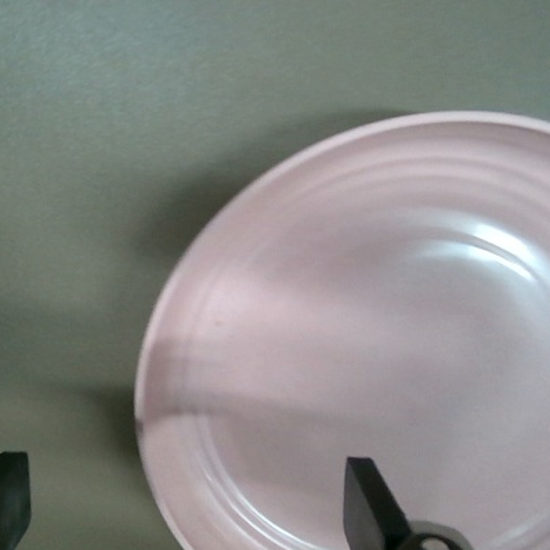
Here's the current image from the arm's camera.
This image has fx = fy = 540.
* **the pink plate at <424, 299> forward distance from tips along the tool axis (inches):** 1.3
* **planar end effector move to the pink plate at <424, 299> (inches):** right: 3.3, up: 2.1
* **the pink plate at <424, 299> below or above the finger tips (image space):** above
